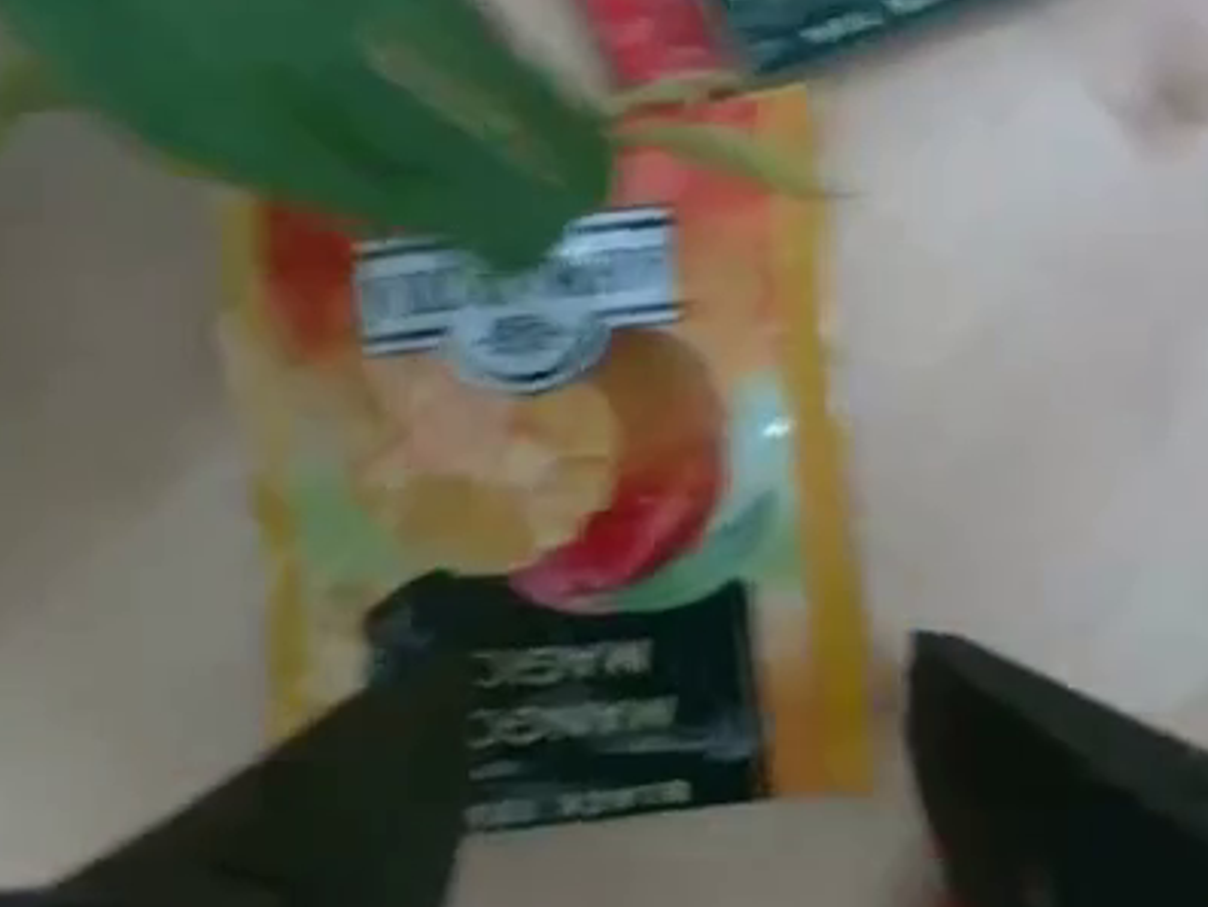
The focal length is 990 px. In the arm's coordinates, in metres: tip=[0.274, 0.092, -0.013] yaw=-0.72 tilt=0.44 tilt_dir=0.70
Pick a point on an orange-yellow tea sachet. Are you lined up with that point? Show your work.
Orange-yellow tea sachet: at (534, 512)
Going straight down, the gripper lands at: (680, 663)
Gap right in the image: about -0.016 m
Gap up in the image: about 0.017 m
Image right, in the arm's axes = (cos(yaw), sin(yaw)) = (cos(-0.72), sin(-0.72)) = (0.752, -0.659)
Image up, in the arm's axes = (-sin(yaw), cos(yaw)) = (0.659, 0.752)
Move = gap right * image right + gap up * image up = -0.016 * (0.752, -0.659) + 0.017 * (0.659, 0.752) = (-0.001, 0.023) m
New position = tip + move = (0.274, 0.092) + (-0.001, 0.023) = (0.273, 0.115) m
Length of the move = sqrt((-0.001)^2 + 0.023^2) = 0.023 m
Lined up (within 0.02 m)? 0.023 >= 0.02, so no
